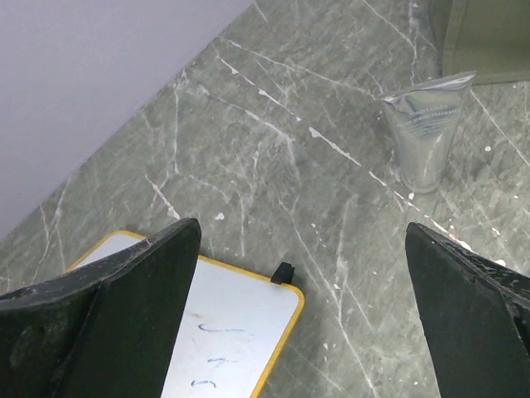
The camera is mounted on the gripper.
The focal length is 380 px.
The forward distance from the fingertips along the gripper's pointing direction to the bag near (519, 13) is 12.5 inches.
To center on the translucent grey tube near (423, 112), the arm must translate right.
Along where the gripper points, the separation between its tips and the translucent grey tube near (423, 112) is 6.6 inches.
